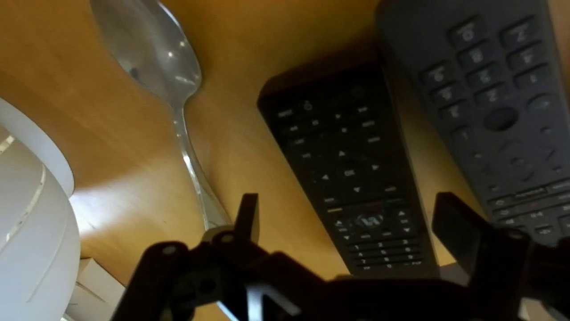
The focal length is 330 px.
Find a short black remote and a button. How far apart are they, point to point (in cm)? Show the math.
Short black remote: pixel (329, 114), depth ≈ 13.9 cm
Button: pixel (535, 76), depth ≈ 11.7 cm
Gap across the image ≈ 7.2 cm
Depth gap = 13.9 - 11.7 = 2.2 cm
Distance = √(gap across the image² + depth gap²) = √(7.2² + 2.2²) = 7.5 cm
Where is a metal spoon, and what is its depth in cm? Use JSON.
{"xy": [145, 40], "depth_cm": 14.9}
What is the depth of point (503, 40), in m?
0.11
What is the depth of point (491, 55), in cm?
11.5
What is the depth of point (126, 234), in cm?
28.7
